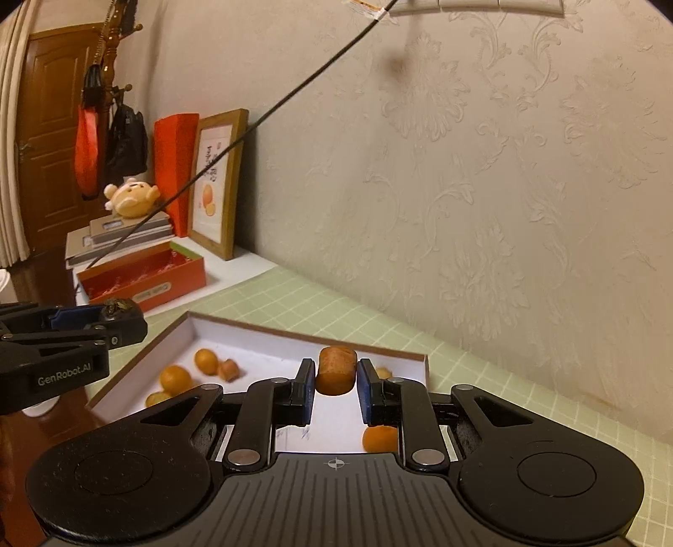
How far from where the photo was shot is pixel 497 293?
38.9 cm

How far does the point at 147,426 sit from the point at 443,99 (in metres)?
0.452

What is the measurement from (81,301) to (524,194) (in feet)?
2.592

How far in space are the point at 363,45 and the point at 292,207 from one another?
345 mm

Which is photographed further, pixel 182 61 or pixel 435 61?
pixel 182 61

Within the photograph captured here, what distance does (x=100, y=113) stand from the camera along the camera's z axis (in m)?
0.870

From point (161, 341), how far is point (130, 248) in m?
0.564

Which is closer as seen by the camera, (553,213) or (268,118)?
(553,213)

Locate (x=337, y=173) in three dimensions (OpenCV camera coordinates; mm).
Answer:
(8, -200, 516)

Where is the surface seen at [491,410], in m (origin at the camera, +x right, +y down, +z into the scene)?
(0.044, 0.033, 0.076)

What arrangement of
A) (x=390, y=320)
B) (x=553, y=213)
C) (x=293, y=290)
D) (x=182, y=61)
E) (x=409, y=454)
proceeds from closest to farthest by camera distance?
1. (x=409, y=454)
2. (x=553, y=213)
3. (x=390, y=320)
4. (x=293, y=290)
5. (x=182, y=61)

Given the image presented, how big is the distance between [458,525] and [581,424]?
1.316ft

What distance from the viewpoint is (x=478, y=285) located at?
1.334 feet

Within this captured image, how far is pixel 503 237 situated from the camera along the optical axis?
0.361 meters

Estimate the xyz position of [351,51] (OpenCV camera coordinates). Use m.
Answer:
(0.030, -0.393, 0.408)

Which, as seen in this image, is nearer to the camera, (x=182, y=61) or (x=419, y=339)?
(x=419, y=339)

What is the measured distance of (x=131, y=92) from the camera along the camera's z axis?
1.298 m

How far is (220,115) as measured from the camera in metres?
0.637

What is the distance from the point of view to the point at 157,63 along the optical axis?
0.963 meters

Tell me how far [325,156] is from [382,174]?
4.85 inches

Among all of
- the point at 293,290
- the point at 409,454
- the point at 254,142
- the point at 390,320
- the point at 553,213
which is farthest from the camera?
the point at 254,142

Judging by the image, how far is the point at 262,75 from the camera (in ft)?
1.839

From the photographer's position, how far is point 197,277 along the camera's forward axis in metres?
0.555
